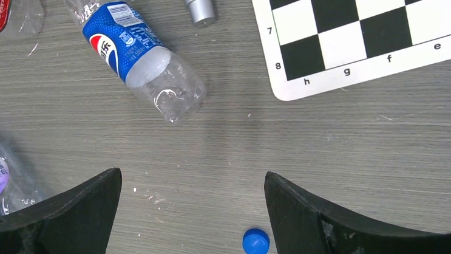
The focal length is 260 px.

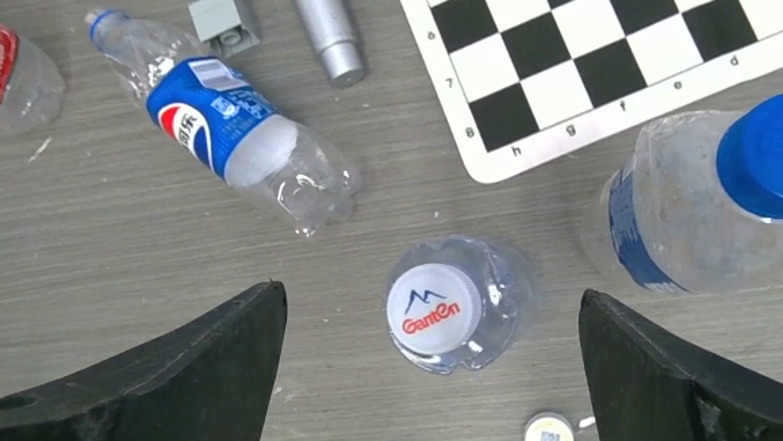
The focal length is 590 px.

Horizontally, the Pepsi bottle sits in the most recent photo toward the left.
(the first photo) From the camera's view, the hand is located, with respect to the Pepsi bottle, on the right.
